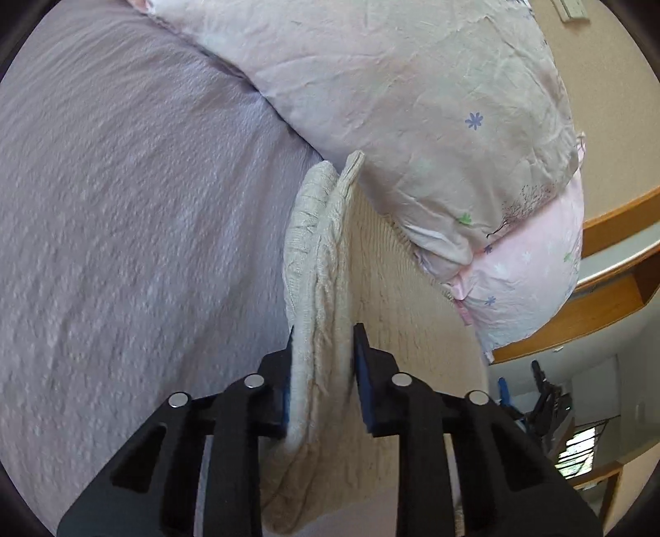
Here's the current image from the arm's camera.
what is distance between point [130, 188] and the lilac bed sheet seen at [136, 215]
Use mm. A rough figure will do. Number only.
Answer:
13
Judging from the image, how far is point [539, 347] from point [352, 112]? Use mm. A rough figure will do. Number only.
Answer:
1965
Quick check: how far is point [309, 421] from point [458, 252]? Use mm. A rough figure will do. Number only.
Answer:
285
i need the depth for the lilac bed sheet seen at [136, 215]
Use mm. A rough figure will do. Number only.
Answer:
81
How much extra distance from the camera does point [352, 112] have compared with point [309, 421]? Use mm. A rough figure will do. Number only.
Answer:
85
